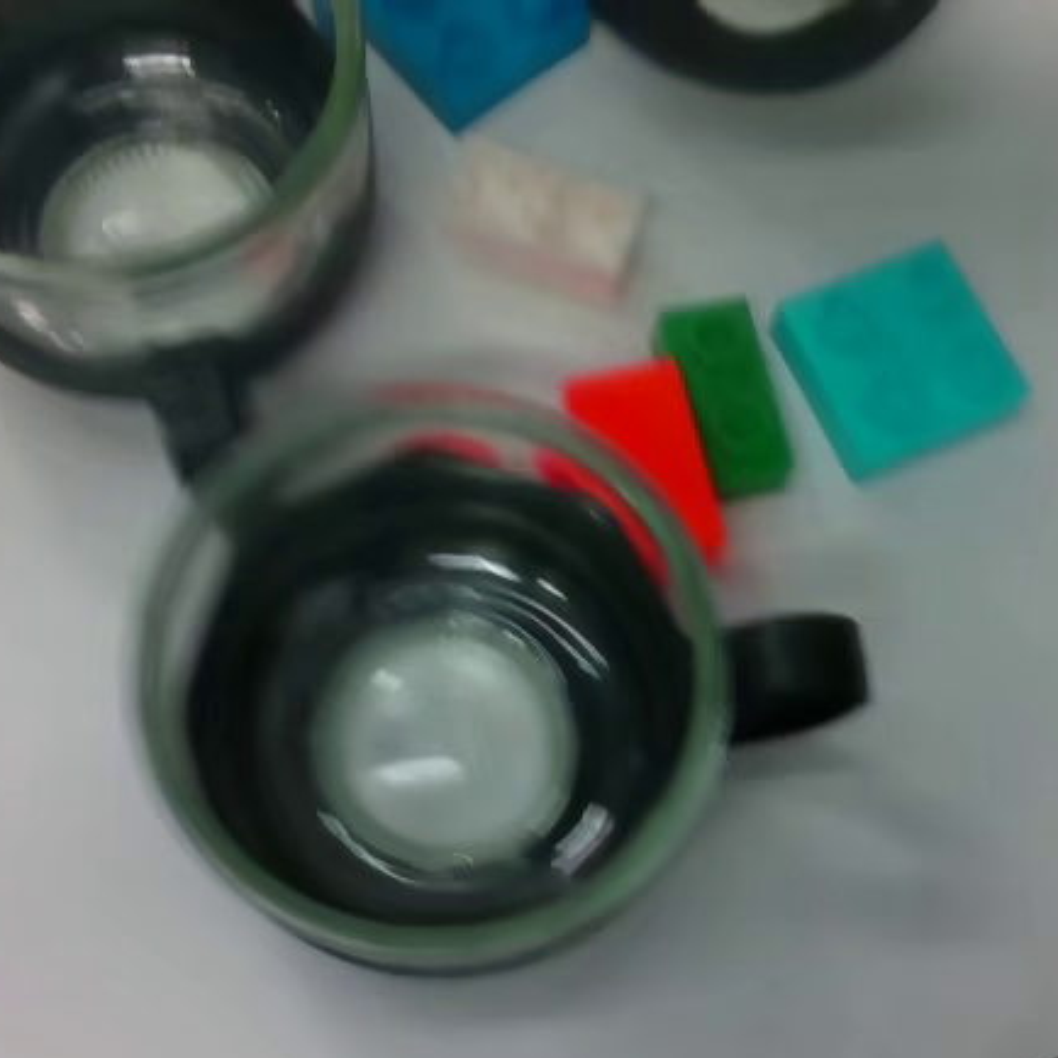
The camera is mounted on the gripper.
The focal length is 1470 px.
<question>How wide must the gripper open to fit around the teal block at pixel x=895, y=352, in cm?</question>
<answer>About 3.3 cm, judging by the image.</answer>
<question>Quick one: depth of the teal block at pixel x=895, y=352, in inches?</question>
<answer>The camera is 9.8 in from the teal block at pixel x=895, y=352.</answer>
